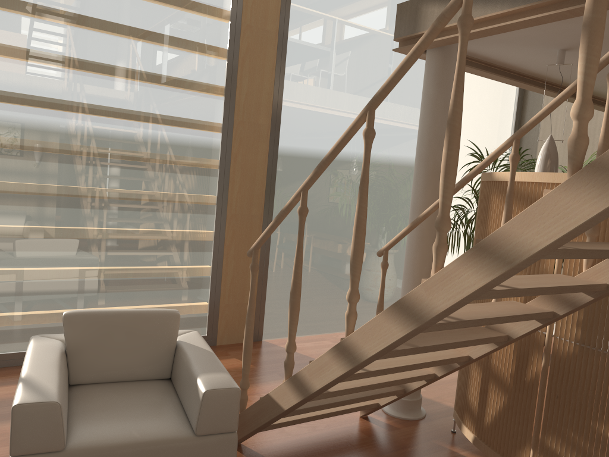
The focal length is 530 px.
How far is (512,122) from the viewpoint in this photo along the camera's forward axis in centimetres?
653

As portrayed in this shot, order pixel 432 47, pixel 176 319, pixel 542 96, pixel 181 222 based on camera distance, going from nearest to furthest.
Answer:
pixel 176 319
pixel 432 47
pixel 181 222
pixel 542 96

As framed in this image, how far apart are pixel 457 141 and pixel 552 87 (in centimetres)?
324

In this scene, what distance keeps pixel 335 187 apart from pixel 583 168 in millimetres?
3868

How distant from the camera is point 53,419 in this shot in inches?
78.7

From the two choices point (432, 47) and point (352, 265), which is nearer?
point (352, 265)

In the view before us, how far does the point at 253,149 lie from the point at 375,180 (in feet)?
4.75

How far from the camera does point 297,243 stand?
96.0 inches

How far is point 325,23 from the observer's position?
487 cm

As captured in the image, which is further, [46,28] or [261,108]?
[261,108]

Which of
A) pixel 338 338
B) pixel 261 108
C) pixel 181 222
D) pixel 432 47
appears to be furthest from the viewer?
pixel 338 338

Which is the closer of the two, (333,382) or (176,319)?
(333,382)

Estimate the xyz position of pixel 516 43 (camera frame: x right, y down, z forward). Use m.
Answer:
(1.34, -1.17, 3.33)

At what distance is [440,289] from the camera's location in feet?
5.56

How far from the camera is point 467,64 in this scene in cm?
379

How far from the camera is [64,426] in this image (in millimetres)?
2033

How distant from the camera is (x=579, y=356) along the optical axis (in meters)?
2.42

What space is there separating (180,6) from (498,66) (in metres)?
2.47

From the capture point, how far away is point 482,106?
619 cm

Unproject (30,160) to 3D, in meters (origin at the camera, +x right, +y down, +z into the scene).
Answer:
(-1.91, -0.47, 3.67)

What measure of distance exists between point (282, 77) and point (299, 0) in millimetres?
705

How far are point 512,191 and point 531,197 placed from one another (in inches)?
7.2

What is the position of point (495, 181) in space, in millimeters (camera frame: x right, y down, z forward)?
(1077, -263, 2970)
